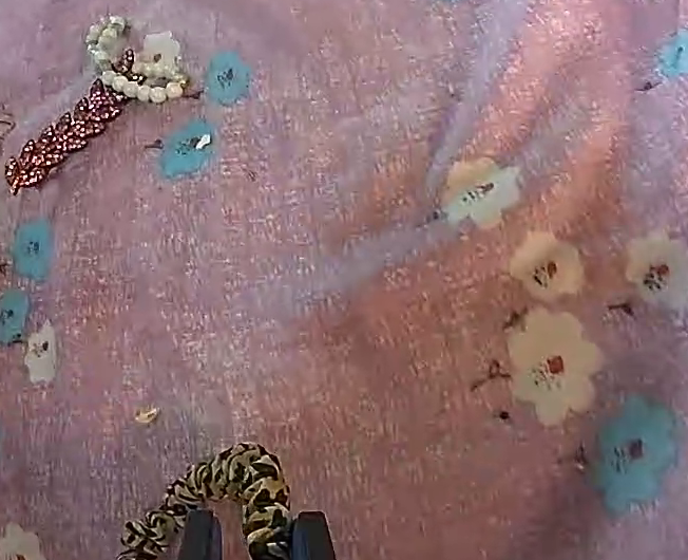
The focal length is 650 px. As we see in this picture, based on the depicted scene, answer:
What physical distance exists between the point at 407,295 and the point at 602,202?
5.6 cm

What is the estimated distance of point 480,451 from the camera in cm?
14.3

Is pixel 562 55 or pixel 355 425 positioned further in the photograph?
pixel 562 55

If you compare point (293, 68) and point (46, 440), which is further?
point (293, 68)

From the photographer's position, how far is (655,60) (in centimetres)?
16.6

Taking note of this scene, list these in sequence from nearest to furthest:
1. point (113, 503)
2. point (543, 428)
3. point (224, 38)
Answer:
point (543, 428) < point (113, 503) < point (224, 38)

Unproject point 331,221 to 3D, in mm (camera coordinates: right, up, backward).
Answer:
(-3, 16, -177)

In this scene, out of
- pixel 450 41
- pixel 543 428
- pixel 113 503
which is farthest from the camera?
pixel 450 41

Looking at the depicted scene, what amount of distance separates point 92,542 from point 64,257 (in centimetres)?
9.5

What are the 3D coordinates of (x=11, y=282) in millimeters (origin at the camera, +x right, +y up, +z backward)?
(-116, 1, -207)

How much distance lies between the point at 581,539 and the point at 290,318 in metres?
0.091

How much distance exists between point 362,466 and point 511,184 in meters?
0.081

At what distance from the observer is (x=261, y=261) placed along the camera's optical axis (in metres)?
0.179

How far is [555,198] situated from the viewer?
0.525 feet

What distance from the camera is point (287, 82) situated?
0.203m

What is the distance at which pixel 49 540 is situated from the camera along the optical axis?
0.164m

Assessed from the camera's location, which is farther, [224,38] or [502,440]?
[224,38]

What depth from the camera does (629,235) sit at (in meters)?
0.151

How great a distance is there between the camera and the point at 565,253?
0.154 metres

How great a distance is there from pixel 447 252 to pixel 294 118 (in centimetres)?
6.7

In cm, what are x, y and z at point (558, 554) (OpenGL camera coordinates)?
(4.9, -5.8, -12.8)

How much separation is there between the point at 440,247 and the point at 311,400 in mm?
50

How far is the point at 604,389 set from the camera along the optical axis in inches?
5.50
